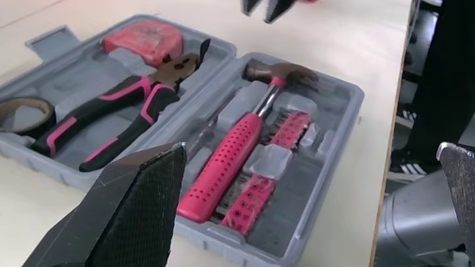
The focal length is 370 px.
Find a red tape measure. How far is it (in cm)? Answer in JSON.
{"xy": [143, 41], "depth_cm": 33.9}
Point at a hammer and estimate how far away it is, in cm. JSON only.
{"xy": [237, 156], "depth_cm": 25.4}
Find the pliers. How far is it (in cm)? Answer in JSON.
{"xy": [120, 102], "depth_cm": 28.3}
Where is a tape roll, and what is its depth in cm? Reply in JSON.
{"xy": [16, 113], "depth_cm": 26.4}
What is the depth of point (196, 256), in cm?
21.4
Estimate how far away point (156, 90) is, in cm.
29.2
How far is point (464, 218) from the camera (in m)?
0.091
